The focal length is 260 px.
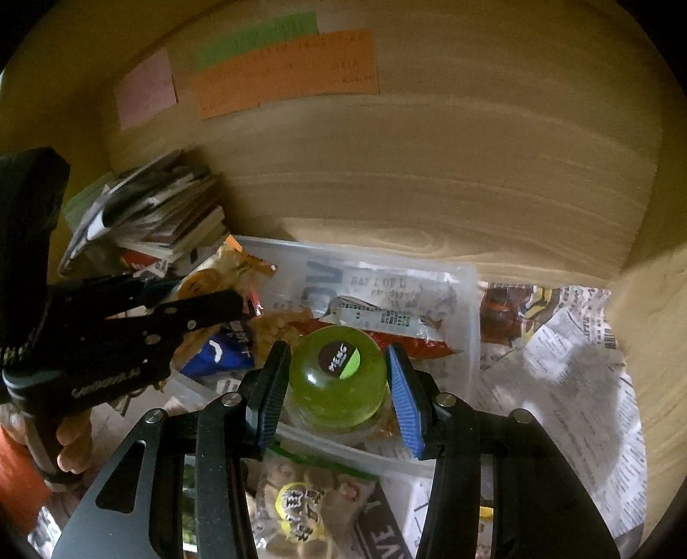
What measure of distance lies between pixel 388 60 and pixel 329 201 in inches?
6.22

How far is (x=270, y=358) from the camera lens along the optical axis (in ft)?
0.327

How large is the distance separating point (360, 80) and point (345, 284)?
21.7 centimetres

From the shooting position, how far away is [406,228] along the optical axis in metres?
0.266

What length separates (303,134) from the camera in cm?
22.7

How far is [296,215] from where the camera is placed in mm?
297

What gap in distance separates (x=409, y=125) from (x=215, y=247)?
0.738ft

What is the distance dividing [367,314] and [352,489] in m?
0.118

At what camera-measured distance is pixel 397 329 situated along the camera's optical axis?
0.171 metres

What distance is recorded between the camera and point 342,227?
0.950 feet

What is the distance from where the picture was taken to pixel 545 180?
0.174 m

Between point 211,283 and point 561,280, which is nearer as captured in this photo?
point 211,283

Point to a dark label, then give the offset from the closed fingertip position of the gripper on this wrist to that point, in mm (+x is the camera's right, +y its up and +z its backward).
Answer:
[332,355], offset (-3, 8, 25)

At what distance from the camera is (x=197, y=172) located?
0.885ft

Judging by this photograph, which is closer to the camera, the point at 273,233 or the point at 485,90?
the point at 485,90

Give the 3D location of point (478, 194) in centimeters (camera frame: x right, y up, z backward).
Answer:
(13.4, 8.5, -21.3)

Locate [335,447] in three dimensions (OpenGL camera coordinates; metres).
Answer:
(0.000, -0.078, -0.110)

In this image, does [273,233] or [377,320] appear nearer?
[377,320]
